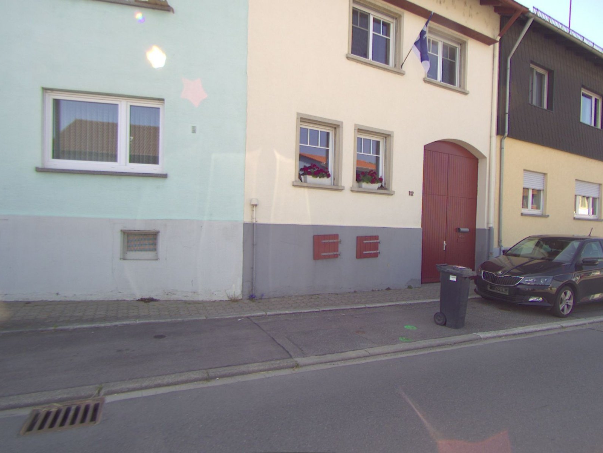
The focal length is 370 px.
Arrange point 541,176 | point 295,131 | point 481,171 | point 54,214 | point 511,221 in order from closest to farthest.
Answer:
point 54,214
point 295,131
point 481,171
point 511,221
point 541,176

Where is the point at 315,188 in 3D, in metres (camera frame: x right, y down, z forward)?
(0.29, -0.75, 7.82)

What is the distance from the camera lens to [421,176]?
32.3 ft

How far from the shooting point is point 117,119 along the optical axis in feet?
21.5

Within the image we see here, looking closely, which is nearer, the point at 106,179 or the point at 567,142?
the point at 106,179

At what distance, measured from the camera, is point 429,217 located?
33.0ft

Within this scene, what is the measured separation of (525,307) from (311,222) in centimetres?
436

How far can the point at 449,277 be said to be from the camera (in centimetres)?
587

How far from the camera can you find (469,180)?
10.8 meters

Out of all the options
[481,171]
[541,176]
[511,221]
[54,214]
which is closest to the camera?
[54,214]

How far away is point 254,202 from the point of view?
7.15 meters

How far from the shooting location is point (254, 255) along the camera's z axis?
7141 mm

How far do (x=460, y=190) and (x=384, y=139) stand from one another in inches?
130

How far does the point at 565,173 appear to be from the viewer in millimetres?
13232

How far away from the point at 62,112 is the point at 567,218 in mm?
15464

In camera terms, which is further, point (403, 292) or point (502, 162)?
point (502, 162)

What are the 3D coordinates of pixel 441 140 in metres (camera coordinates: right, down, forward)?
(3.79, -2.22, 10.13)

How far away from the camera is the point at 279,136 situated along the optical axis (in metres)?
7.34

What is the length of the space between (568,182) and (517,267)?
28.1 feet

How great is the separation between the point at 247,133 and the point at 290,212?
1706 millimetres

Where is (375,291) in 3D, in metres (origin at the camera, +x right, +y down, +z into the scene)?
(1.52, 1.28, 7.62)

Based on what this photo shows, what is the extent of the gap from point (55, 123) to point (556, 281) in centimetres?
967
